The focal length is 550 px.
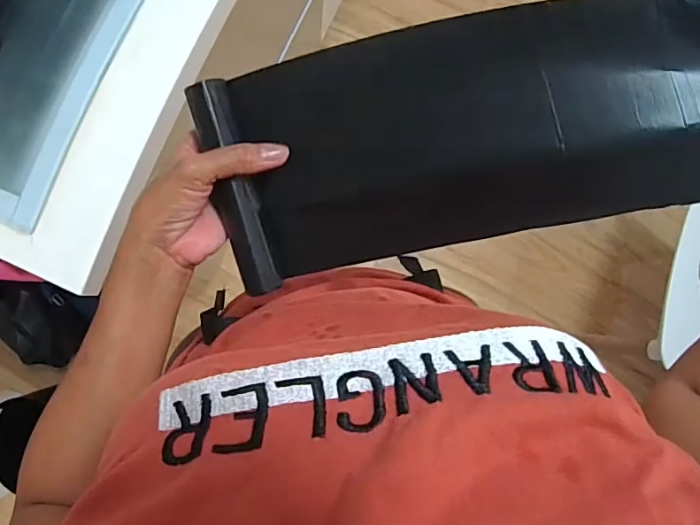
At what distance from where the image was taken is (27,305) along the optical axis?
977 mm

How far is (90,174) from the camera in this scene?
406mm

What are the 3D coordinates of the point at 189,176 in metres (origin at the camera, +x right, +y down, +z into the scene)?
(-0.096, -0.054, 0.319)

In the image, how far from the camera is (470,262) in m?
1.294

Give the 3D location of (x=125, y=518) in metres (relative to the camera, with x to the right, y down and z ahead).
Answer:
(-0.074, 0.086, 0.158)

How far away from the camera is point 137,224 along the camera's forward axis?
0.327m

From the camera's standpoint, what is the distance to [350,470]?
6.40 inches

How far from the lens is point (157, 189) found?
0.325 m

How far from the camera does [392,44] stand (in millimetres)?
454

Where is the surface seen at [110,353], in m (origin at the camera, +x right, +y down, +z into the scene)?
(-0.155, 0.058, 0.325)

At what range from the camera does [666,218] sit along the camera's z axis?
1.354 meters

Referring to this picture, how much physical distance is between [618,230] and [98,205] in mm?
1275

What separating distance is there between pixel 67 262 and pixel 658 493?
0.427m

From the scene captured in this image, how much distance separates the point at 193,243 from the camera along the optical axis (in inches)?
13.29

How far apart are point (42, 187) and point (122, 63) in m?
0.126
